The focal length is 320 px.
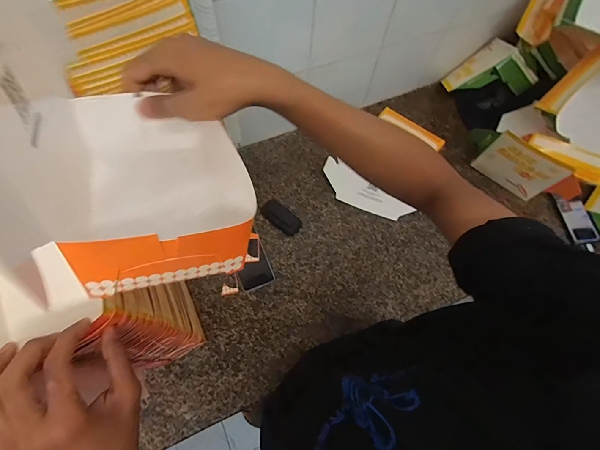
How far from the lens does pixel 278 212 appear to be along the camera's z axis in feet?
2.679

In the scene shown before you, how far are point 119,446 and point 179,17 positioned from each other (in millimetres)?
471

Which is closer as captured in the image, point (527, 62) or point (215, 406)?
point (215, 406)

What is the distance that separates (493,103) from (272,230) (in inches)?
29.40

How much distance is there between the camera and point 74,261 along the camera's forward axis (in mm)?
194

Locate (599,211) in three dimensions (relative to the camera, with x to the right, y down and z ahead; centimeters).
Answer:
(76.4, -3.5, 81.7)

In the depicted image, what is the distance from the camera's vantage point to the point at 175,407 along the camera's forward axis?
0.652m

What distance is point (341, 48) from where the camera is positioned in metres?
0.843

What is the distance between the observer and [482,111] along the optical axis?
3.232 ft

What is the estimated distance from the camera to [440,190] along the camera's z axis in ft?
1.193

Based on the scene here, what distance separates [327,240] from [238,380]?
1.224 ft

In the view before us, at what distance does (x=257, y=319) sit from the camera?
72.3cm

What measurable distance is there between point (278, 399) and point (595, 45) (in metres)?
0.979

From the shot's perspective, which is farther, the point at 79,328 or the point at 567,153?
the point at 567,153

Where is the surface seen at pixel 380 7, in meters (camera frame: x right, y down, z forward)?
(0.181, -0.487, 0.718)

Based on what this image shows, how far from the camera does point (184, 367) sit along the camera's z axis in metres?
0.681

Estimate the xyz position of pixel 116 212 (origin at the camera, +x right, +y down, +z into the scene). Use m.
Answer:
(-0.165, -0.011, 0.287)

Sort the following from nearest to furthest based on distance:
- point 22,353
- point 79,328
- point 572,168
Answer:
1. point 22,353
2. point 79,328
3. point 572,168

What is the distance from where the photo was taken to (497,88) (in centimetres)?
89.4

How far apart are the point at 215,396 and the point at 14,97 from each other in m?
0.636

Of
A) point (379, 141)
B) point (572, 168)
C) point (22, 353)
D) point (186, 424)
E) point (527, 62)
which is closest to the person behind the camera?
point (22, 353)

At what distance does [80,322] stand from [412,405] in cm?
30.0
